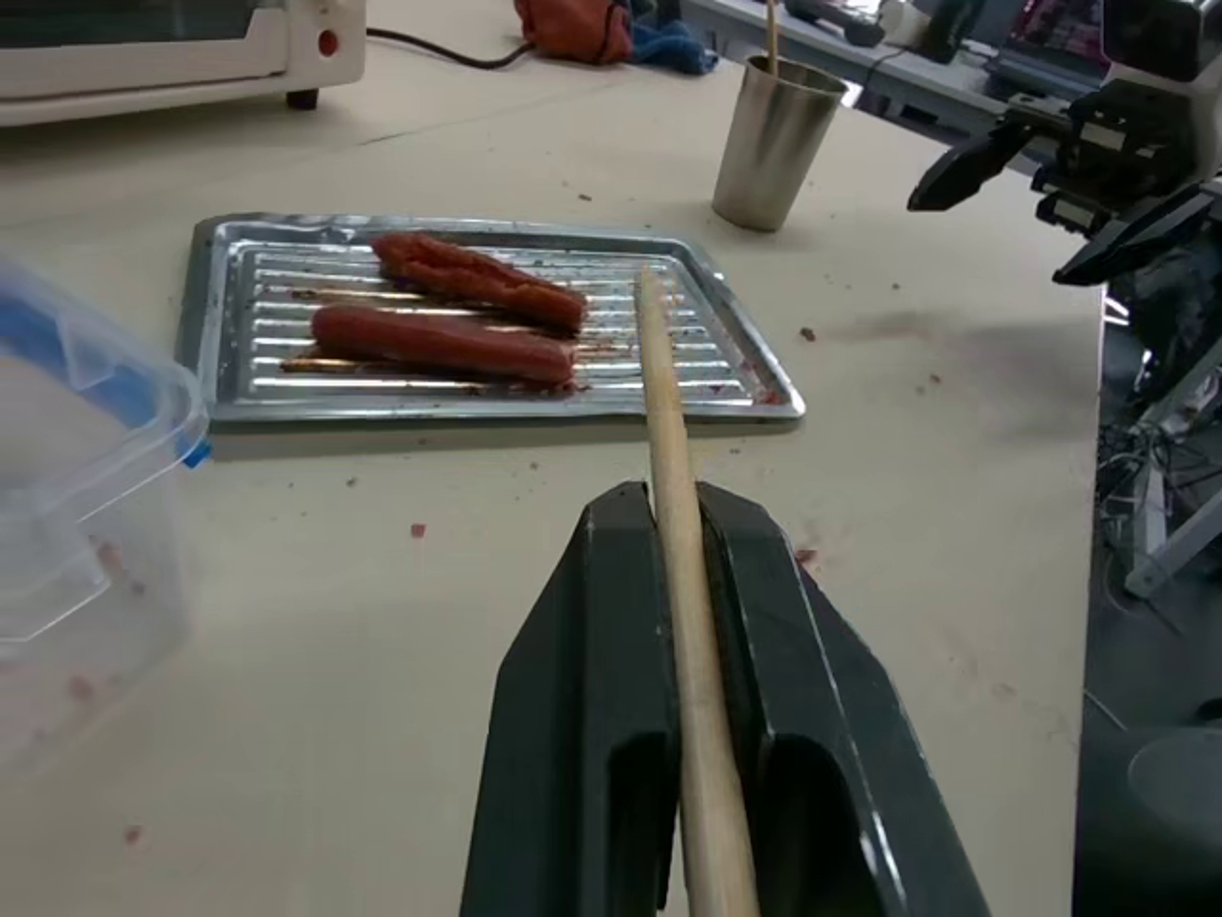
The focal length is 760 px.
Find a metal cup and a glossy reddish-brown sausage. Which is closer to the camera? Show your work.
Metal cup: at (783, 115), depth ≈ 42.3 cm
Glossy reddish-brown sausage: at (350, 329), depth ≈ 26.4 cm
Comparison: 26.4 < 42.3
Answer: glossy reddish-brown sausage
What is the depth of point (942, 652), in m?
0.231
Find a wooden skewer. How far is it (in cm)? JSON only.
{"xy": [718, 868], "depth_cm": 5.8}
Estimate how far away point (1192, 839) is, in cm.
34.4
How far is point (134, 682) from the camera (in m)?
0.163
